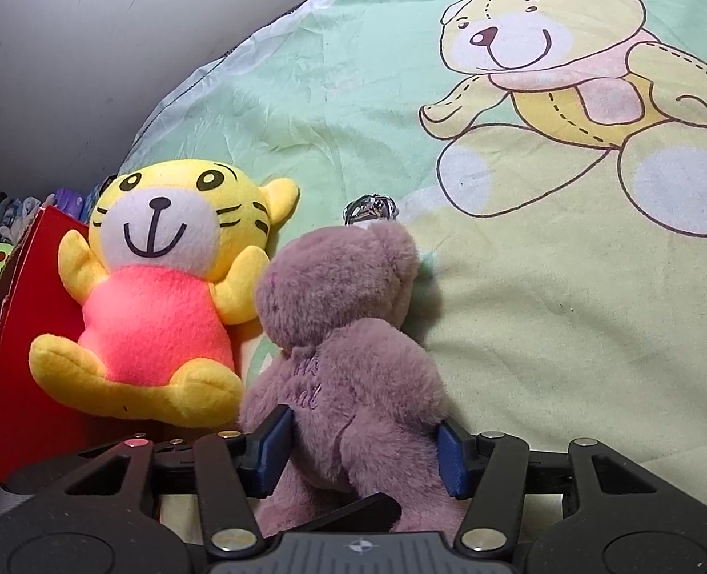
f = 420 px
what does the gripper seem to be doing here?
gripping a plush toy
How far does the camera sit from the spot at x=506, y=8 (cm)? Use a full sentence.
The spot at x=506, y=8 lies at roughly 24.2 centimetres from the camera.
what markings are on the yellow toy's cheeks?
short black stripes
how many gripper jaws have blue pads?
there are two jaws with blue pads.
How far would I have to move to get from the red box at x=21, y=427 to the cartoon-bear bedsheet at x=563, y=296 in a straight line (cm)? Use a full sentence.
The cartoon-bear bedsheet at x=563, y=296 lies at a distance from the red box at x=21, y=427 of about 28.8 centimetres.
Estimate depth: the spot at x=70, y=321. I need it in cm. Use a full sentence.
The distance from the camera to the spot at x=70, y=321 is 23.0 centimetres.
